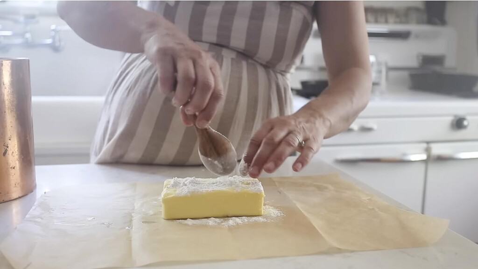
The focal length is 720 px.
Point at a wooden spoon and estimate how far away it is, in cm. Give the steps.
Pixel: (216, 152)
Edge pixels: (195, 125), (230, 173)
Size in pixels = sqrt((230 - 195)**2 + (173 - 125)**2) = 59 px
Real size ~ 7.6 cm
Depth = focal length * real size / size in pixels = 720 * 7.6 / 59 = 92.7 cm
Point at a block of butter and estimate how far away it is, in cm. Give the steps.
Pixel: (212, 197)
Edge pixels: (162, 199), (263, 195)
Size in pixels = sqrt((263 - 162)**2 + (199 - 195)**2) = 101 px
Real size ~ 11.9 cm
Depth = focal length * real size / size in pixels = 720 * 11.9 / 101 = 84.8 cm
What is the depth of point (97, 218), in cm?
84.2
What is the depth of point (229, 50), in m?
1.128
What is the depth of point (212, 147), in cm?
91.6
